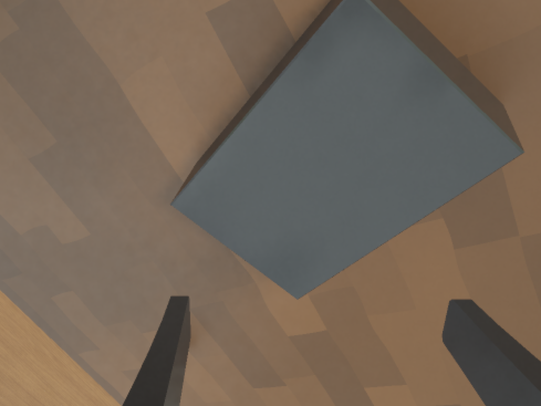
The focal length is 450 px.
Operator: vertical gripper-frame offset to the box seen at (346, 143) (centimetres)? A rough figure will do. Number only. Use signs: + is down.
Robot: -3
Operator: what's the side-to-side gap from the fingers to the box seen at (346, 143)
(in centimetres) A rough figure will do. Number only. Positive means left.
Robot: -2
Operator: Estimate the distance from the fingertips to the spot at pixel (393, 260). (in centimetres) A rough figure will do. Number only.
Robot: 16
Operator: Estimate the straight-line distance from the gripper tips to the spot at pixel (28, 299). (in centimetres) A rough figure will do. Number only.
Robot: 34
